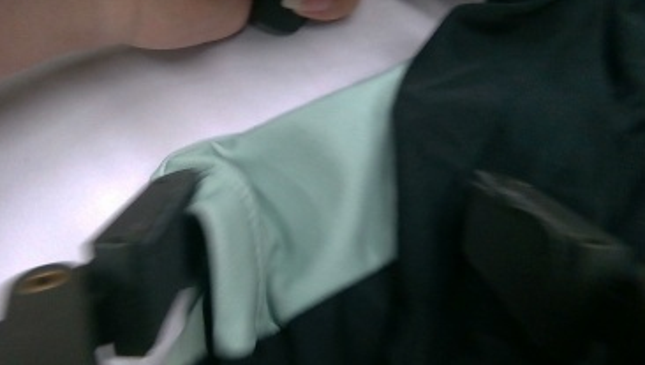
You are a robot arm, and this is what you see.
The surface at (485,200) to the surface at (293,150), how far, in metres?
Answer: 0.047 m
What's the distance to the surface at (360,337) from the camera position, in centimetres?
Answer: 8.4 cm
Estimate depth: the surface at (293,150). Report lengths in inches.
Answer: 3.9 in
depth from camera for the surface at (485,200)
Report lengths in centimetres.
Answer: 8.4 cm
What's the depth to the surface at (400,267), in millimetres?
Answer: 90 mm
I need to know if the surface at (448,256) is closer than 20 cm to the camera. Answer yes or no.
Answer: Yes
